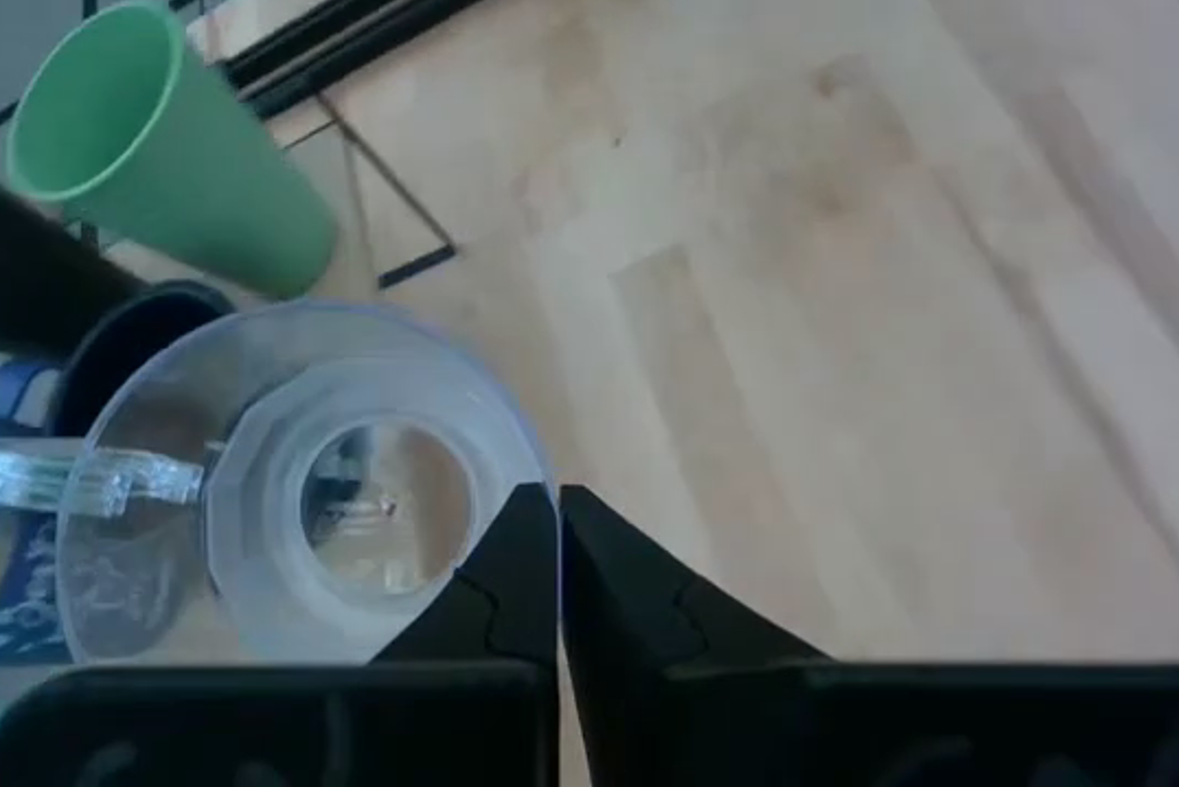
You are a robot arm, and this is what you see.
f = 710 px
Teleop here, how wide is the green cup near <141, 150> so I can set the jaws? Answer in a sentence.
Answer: It measures about 7.2 cm.
